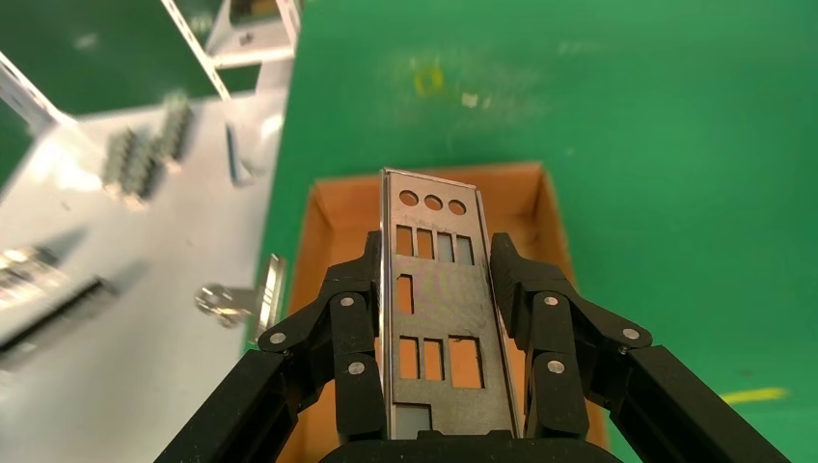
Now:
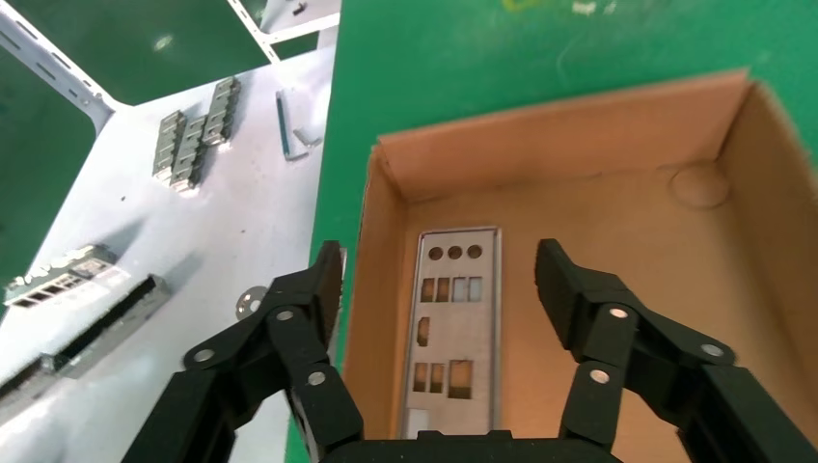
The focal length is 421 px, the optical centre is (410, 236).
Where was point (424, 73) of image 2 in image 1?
[354, 134]
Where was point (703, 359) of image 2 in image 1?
on the gripper
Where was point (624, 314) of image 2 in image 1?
on the gripper
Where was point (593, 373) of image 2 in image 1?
on the gripper
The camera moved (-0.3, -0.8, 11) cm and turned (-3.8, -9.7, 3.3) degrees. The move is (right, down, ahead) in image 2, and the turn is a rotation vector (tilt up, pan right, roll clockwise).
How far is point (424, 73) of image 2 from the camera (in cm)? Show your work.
Match in image 1: (354, 134)
Lens distortion: small
With the camera's turn undone = (354, 134) rotated by (3.8, 9.7, -3.3) degrees = (419, 106)
Disparity in y = 106 - 73 = 33 px
Pixels from centre = 106 - 236 = -130 px
Depth = (focal length * move down - pixels from centre * move ahead) / disparity = (421 * (-0.8) - (-130) * 11) / 33 = (-336.8 - (-1430)) / 33 = 1093.2 / 33 = 33.1 cm
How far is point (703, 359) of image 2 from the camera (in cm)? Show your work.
Match in image 1: it moves with the camera, so can't triangulate
Depth by eye ≈ 9.7 cm
